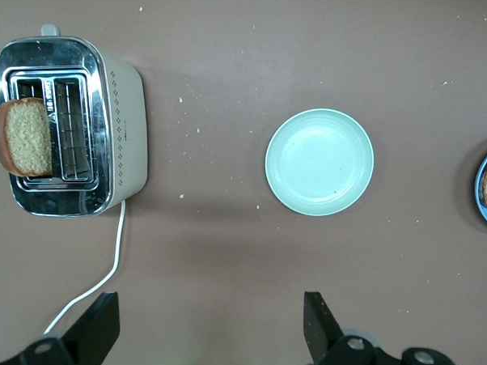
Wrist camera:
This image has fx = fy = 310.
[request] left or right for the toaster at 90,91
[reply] left
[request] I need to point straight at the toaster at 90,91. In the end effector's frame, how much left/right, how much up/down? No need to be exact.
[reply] Move 18 centimeters to the left and 16 centimeters up.
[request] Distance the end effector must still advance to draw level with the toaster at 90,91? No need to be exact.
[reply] 27 centimeters from the fingertips.
